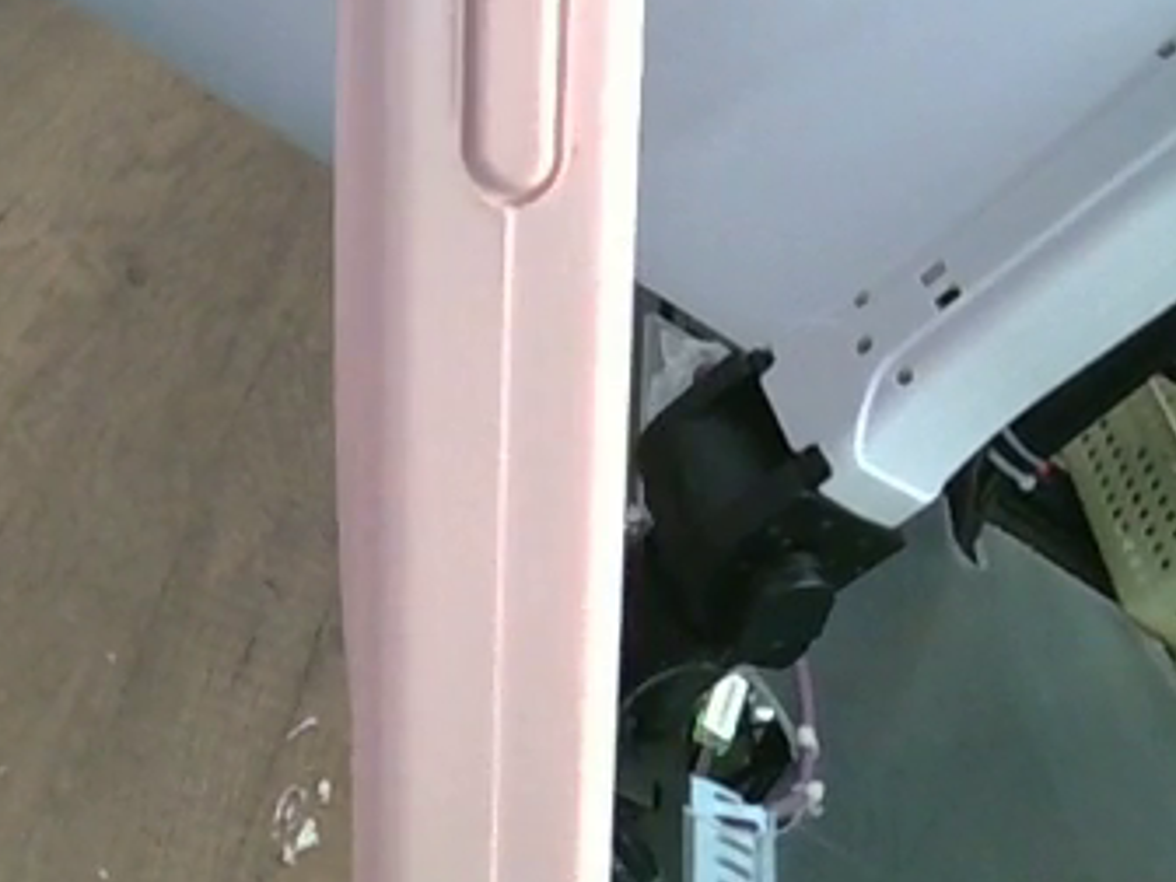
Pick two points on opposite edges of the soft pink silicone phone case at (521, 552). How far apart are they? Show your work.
Real size: about 1.2 cm
Edge pixels: (346, 547), (619, 555)
Size in the image = sqrt((619 - 346)^2 + (555 - 547)^2) = 273 px
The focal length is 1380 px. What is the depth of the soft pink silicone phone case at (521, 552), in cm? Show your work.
Depth = focal length * real size / size in the image = 1380 * 1.2 / 273 = 6.1 cm
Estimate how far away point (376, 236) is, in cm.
5.8
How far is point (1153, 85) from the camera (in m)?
0.388
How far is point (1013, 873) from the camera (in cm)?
64.2
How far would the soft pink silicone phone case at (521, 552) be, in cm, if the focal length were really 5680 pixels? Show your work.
Depth = focal length * real size / size in the image = 5680 * 1.2 / 273 = 25.0 cm
